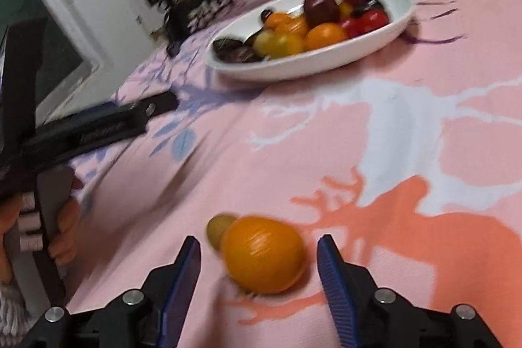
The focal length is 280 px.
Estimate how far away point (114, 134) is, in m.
0.15
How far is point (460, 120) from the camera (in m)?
0.15
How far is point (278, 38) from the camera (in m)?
0.25
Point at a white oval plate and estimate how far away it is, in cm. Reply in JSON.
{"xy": [398, 1], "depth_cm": 26.3}
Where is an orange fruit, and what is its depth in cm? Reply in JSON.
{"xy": [263, 251], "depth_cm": 11.8}
